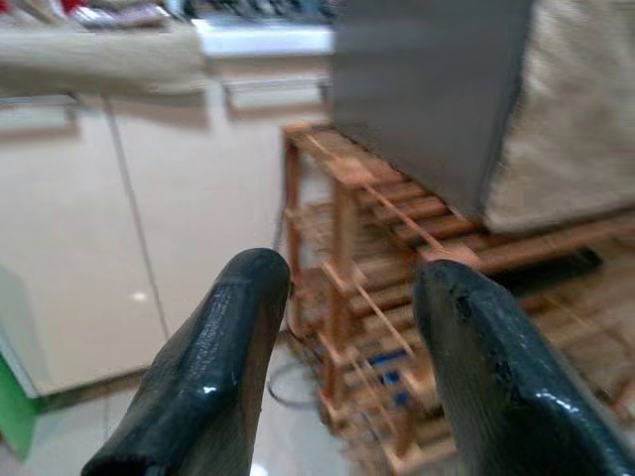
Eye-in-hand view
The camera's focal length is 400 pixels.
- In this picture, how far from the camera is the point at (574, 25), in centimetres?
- 31.9 centimetres
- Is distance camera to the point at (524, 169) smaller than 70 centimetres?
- Yes
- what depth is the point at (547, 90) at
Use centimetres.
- 34.2 centimetres
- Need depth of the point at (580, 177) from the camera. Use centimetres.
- 41.0 centimetres
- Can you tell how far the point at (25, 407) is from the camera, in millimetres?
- 859 millimetres
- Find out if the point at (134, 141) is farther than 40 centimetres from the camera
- Yes
